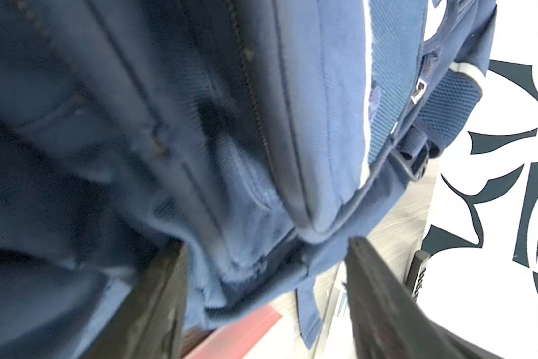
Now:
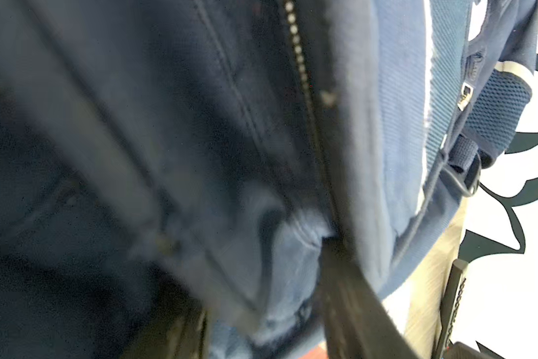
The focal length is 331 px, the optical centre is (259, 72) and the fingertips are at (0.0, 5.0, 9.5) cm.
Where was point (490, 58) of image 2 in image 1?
[446, 58]
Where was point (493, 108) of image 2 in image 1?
[445, 104]
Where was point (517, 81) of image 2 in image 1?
[469, 81]
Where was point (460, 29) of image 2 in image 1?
[415, 28]
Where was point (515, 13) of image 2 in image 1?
[472, 19]
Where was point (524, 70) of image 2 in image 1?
[477, 72]
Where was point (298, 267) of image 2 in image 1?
[255, 225]
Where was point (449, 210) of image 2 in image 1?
[396, 192]
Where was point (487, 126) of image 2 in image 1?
[438, 120]
